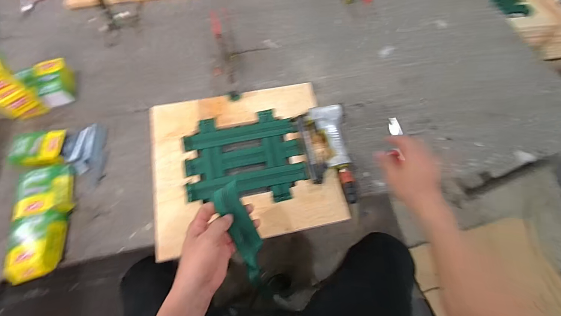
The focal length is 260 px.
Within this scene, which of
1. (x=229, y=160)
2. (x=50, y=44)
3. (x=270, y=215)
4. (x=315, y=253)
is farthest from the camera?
(x=315, y=253)

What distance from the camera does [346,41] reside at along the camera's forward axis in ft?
2.846

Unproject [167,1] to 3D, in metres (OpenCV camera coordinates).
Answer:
(-0.398, -0.548, 0.929)

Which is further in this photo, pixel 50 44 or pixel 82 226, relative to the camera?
pixel 50 44

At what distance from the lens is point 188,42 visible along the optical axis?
0.839 metres

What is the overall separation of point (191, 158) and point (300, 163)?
0.267 meters

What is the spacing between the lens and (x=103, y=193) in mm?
620

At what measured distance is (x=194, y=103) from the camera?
716mm

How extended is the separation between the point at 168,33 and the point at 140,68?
157mm

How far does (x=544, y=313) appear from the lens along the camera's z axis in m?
1.023

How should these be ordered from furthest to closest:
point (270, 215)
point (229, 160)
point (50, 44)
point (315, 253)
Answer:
point (315, 253) > point (50, 44) > point (229, 160) > point (270, 215)

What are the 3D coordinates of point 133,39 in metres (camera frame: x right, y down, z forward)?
(-0.465, -0.374, 0.839)

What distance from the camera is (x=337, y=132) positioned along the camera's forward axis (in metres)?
0.666

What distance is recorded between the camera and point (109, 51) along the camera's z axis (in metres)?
0.812

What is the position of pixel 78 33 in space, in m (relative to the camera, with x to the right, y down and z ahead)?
(-0.628, -0.387, 0.825)

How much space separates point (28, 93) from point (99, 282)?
0.687 metres

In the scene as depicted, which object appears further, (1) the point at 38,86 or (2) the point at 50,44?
(2) the point at 50,44

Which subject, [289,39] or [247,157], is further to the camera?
[289,39]

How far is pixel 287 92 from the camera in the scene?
742mm

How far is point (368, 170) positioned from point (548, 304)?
1.014m

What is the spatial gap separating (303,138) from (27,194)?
64.6 centimetres

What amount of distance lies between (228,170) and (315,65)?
418 mm

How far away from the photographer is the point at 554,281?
3.290 ft
